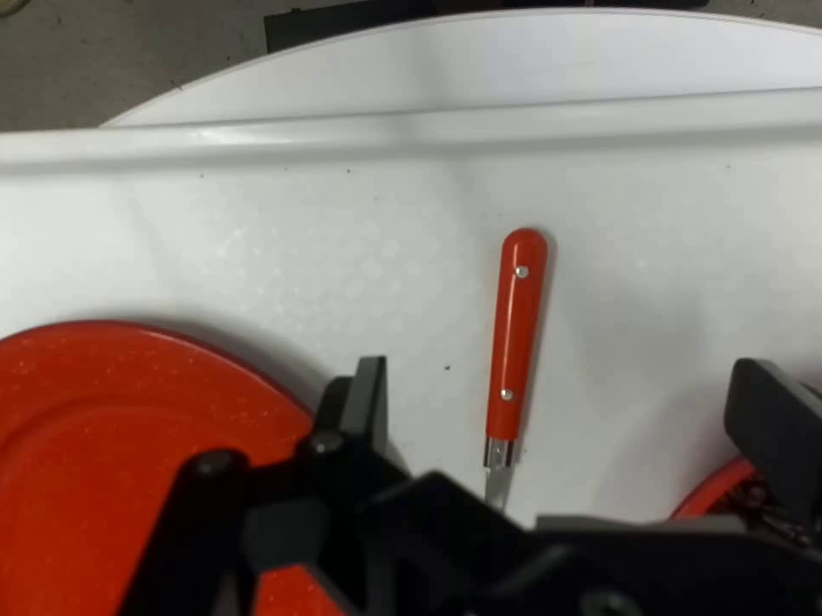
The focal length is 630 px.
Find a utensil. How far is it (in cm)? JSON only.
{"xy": [517, 333], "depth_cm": 25.4}
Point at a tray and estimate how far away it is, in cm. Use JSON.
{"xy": [659, 231], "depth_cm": 24.9}
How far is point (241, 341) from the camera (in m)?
0.278
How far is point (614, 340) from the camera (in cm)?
26.0
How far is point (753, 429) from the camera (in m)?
0.148
